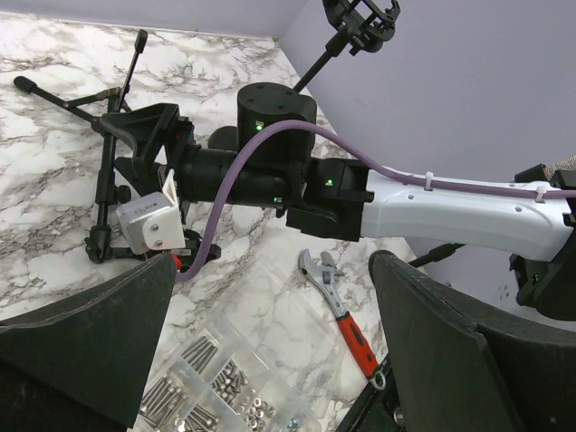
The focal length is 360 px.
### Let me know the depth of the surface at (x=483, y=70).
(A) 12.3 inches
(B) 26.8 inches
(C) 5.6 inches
(B) 26.8 inches

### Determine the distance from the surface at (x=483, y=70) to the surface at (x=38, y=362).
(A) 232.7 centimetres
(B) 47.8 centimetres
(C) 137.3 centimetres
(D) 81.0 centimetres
(D) 81.0 centimetres

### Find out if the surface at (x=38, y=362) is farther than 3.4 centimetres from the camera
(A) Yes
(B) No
(A) Yes

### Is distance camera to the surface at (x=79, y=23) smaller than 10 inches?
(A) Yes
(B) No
(B) No

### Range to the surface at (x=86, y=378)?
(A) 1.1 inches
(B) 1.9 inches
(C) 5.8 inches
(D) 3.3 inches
(D) 3.3 inches

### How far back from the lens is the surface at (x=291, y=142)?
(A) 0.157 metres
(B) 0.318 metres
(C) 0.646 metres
(B) 0.318 metres

